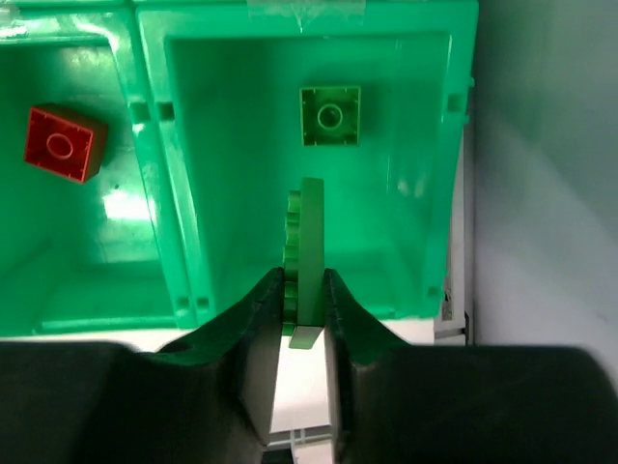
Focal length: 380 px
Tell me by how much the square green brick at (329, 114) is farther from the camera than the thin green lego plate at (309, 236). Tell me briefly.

Around 5.4 centimetres deeper.

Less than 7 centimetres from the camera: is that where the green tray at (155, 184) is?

no

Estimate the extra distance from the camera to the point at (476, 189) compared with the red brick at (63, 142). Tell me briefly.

Around 7.2 centimetres, I think.

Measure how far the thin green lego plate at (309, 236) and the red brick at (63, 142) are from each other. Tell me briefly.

I'd say 15.3 centimetres.

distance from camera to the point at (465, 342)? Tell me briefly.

Close to 33.1 centimetres.

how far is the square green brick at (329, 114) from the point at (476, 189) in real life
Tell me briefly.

Around 13.6 centimetres.

